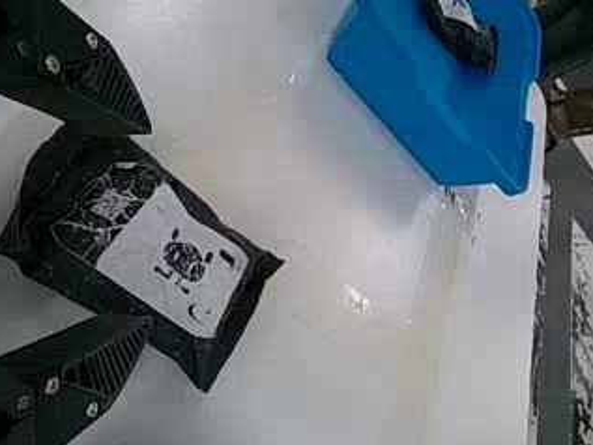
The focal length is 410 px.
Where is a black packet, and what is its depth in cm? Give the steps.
Location: (115, 236)
Edge pixels: (25, 173), (249, 318)
Span in the image = sqrt((249 - 25)**2 + (318 - 173)**2) = 267 px
Actual span ~ 12.9 cm
Depth = focal length * actual span / span in the image = 410 * 12.9 / 267 = 19.8 cm
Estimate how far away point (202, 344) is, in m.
0.205
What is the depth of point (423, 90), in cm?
32.3
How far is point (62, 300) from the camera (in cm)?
19.2
